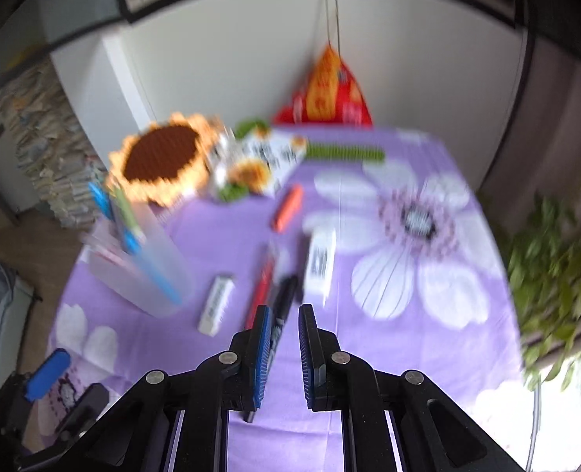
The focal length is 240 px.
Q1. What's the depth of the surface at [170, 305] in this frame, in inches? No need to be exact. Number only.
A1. 8

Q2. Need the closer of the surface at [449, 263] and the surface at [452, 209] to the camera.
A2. surface at [449, 263]

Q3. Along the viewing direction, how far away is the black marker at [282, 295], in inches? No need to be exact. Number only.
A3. 8

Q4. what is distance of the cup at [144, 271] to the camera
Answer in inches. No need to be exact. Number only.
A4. 6

